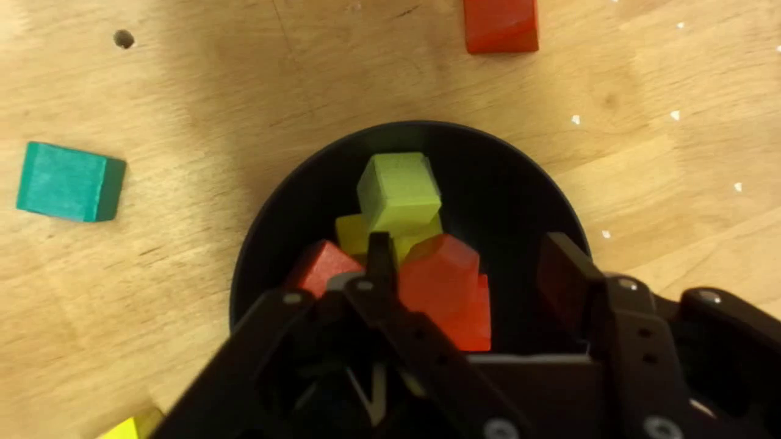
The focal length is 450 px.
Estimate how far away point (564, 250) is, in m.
0.148
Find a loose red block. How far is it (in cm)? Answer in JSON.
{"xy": [500, 26], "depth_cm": 24.5}
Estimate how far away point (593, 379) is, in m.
0.090
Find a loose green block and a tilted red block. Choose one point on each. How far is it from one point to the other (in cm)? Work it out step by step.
Loose green block: pixel (68, 183), depth ≈ 21.0 cm
Tilted red block: pixel (323, 268), depth ≈ 21.9 cm
Offset across the image ≈ 12.5 cm
Depth offset = 21.9 - 21.0 = 0.9 cm
Distance = √(offset across the image² + depth offset²) = √(12.5² + 0.9²) = 12.5 cm
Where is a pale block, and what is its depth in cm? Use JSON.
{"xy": [403, 189], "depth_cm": 21.3}
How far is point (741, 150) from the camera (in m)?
0.307
